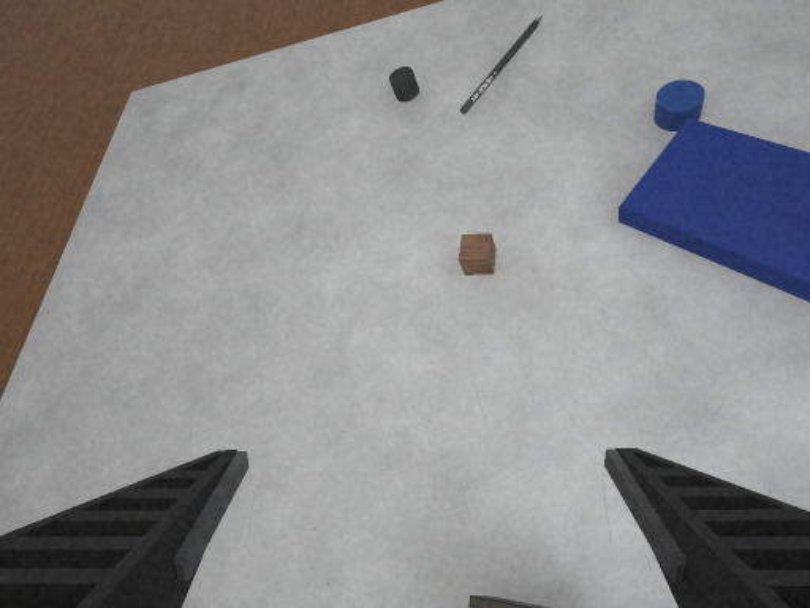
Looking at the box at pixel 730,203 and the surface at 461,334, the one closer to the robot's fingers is the surface at 461,334.
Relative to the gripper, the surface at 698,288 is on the right.
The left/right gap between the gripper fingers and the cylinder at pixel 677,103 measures twenty-one centimetres right.
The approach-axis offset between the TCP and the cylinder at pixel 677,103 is thirty-seven centimetres.
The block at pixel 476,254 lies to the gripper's right.
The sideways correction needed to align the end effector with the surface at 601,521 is eleven centimetres right.
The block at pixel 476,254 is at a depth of forty-two centimetres.
